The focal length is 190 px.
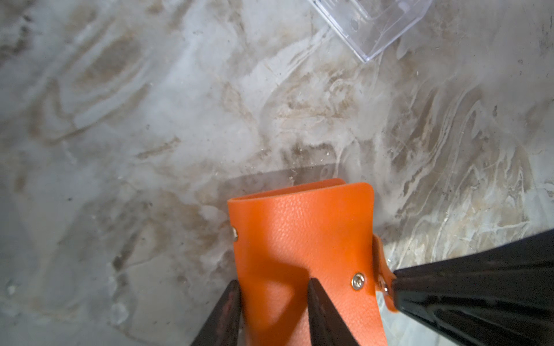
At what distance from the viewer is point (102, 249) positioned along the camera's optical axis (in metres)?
0.080

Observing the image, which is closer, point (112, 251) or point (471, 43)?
point (112, 251)

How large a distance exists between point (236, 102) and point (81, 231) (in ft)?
0.271

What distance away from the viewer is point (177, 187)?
0.290ft

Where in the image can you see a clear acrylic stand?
(374,24)

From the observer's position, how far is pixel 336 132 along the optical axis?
4.53 inches

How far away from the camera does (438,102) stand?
0.143m

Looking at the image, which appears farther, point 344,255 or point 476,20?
point 476,20

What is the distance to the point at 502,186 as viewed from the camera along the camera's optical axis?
17.3 centimetres

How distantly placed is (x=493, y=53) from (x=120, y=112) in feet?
0.889

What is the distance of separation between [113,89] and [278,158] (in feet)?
0.250

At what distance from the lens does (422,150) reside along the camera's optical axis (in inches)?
5.47

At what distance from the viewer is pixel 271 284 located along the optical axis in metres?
0.087

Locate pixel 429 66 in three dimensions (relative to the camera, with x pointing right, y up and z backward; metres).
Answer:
(0.111, 0.077, -0.139)

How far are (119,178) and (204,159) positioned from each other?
0.035m

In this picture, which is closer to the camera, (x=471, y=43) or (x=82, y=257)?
(x=82, y=257)

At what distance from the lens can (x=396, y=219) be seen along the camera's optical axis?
0.132 meters

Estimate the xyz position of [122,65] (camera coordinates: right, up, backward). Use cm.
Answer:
(-6.2, 4.5, -8.0)
